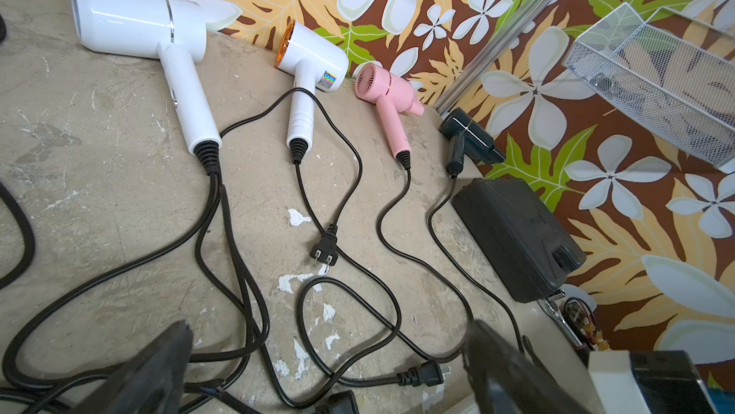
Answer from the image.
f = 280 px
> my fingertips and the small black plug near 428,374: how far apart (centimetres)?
roughly 22.5 centimetres
